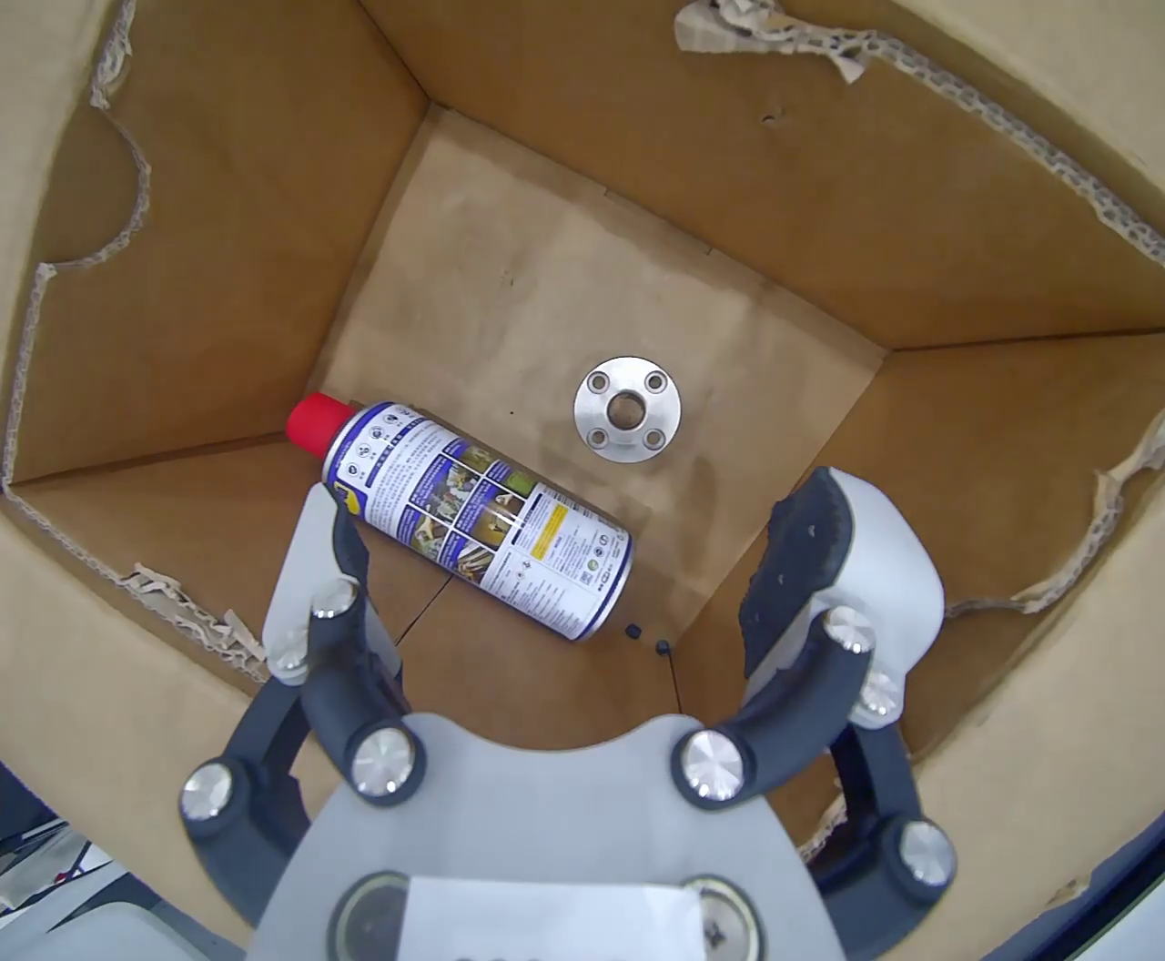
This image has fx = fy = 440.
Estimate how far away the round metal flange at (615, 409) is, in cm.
23.0
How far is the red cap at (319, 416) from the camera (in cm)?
23.1
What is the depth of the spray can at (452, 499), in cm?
22.6
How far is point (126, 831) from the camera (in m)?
0.15
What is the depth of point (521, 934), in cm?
4.0
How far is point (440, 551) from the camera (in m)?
0.21
